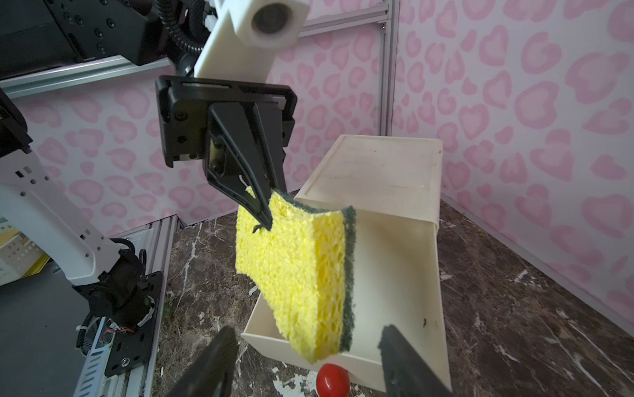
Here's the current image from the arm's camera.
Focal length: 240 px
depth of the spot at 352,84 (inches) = 29.3
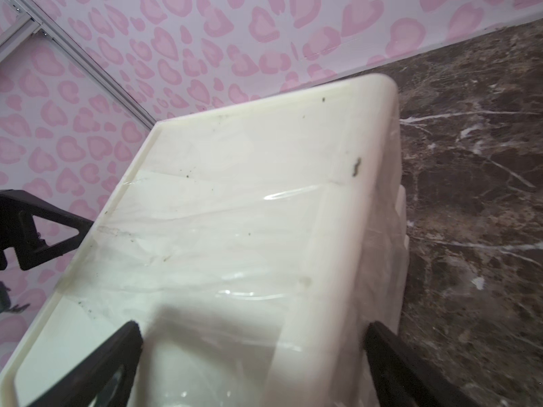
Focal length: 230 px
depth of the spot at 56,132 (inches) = 23.6
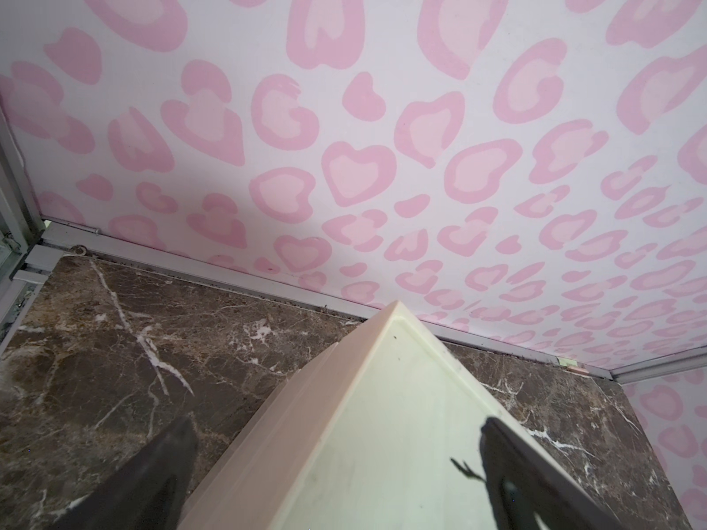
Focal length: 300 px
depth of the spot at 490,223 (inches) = 13.9
